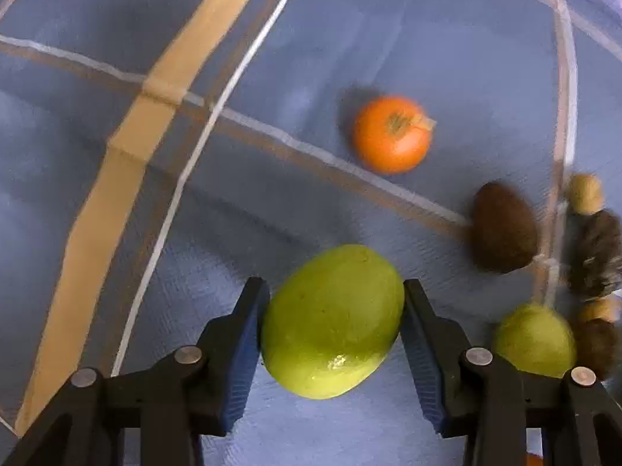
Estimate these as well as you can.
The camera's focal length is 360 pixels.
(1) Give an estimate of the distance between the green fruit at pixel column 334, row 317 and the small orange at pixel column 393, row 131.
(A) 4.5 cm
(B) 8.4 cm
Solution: B
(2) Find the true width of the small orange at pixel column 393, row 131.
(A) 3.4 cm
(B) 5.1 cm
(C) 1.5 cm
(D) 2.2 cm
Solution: A
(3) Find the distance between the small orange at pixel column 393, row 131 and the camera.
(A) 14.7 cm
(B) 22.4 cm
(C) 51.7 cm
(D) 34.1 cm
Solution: A
